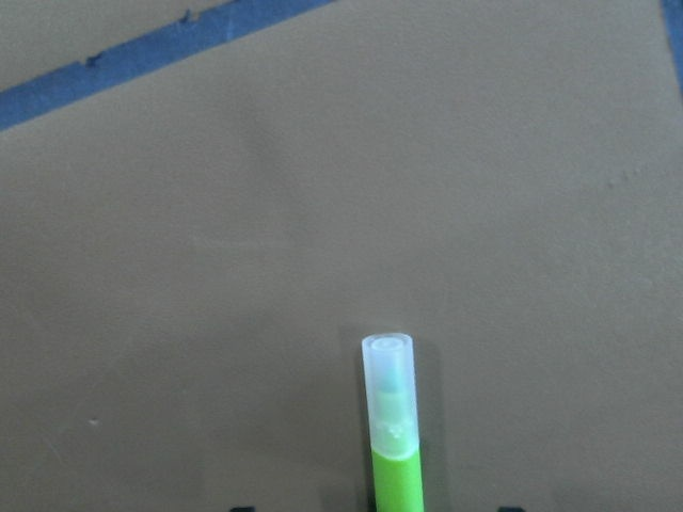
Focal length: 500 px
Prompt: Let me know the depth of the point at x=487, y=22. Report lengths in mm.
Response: Roughly 145 mm from the viewpoint.

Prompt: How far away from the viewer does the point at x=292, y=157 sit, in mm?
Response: Estimated at 150 mm.

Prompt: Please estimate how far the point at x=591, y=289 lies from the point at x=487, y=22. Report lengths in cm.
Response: Close to 8.9 cm.

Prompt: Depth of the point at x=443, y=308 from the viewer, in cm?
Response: The camera is 16.0 cm from the point at x=443, y=308.

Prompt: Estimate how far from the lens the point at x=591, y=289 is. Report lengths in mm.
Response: Close to 161 mm.

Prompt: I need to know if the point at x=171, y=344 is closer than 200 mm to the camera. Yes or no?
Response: yes

